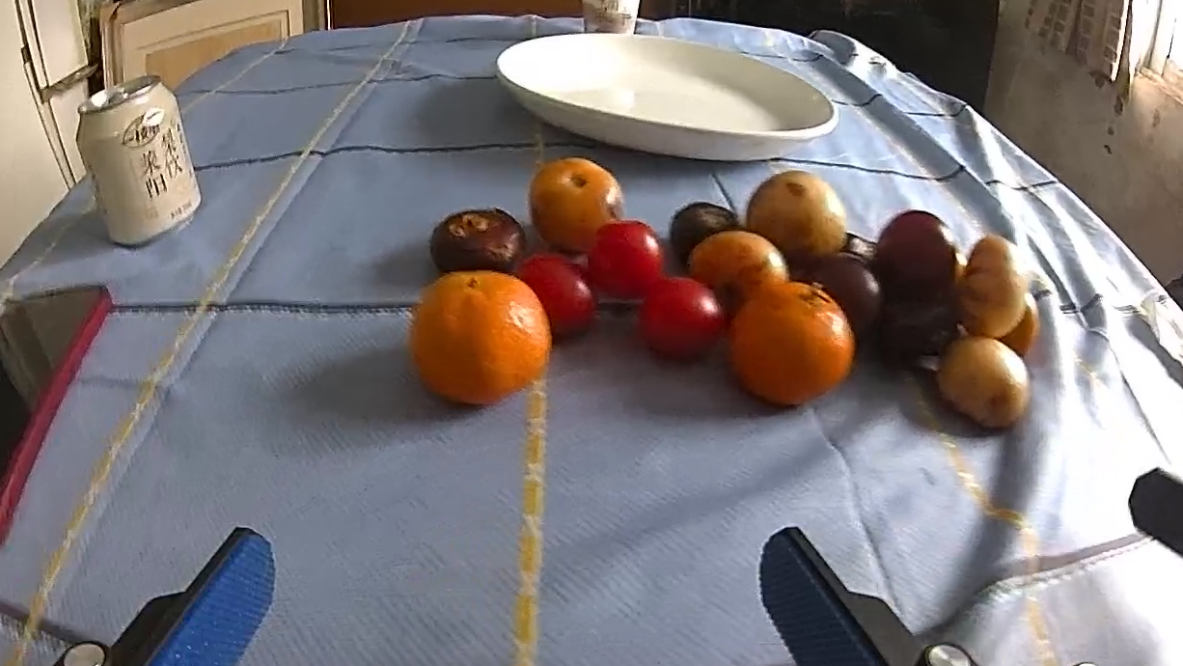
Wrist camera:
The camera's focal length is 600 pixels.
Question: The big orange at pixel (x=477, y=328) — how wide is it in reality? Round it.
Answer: approx. 5 centimeters

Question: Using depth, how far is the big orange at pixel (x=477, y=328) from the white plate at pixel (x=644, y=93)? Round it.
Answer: approx. 35 centimeters

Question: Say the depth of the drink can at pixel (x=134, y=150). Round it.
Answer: approx. 26 centimeters

